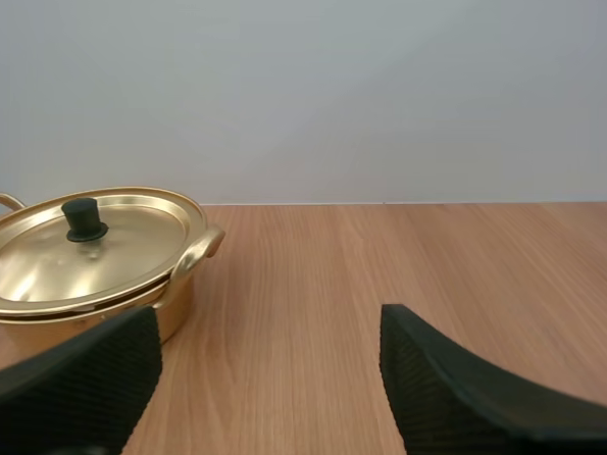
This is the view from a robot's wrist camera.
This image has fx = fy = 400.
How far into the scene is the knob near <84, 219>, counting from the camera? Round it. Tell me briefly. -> The knob near <84, 219> is at a depth of 29 centimetres.
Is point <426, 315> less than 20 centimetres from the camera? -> No.
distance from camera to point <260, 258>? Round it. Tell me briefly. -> The camera sees point <260, 258> at a depth of 41 centimetres.
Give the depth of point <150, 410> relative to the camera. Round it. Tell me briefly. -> In camera coordinates, point <150, 410> has a depth of 27 centimetres.
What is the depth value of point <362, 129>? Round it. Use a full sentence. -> As far as I can tell, point <362, 129> is 46 centimetres from the camera.
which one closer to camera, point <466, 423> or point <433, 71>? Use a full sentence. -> Of point <466, 423> and point <433, 71>, the shallower in depth is point <466, 423>.
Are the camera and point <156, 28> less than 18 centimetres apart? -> No.
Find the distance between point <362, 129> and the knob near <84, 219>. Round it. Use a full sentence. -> The knob near <84, 219> lies at a distance from point <362, 129> of about 31 centimetres.
